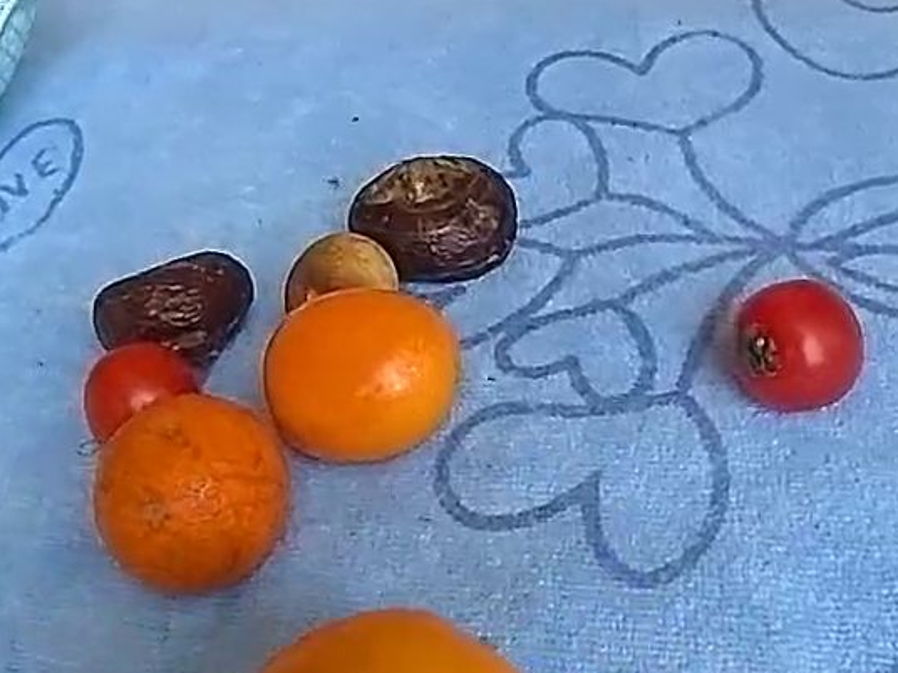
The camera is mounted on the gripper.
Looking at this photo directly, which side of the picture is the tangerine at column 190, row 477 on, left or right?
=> Left
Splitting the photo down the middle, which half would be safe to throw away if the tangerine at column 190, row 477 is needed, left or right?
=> Right
